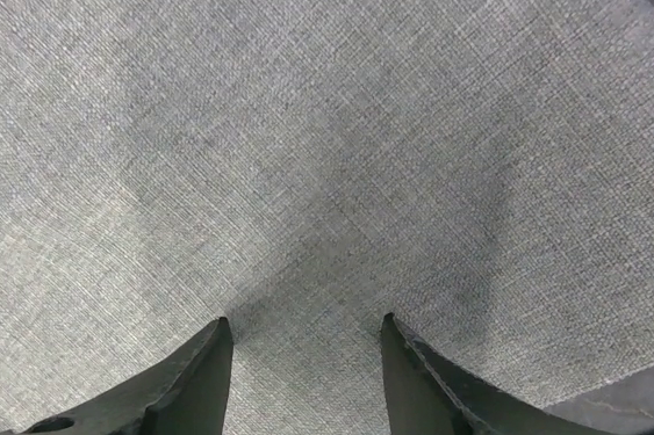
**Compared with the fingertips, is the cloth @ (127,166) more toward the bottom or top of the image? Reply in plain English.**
The cloth @ (127,166) is closer to the top edge than the fingertips.

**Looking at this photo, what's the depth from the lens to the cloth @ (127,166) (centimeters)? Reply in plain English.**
The cloth sits about 14.6 cm away.

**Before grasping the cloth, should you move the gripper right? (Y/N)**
N.

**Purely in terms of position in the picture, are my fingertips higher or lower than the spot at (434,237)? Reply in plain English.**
In the picture, the fingertips appear lower than the spot at (434,237).

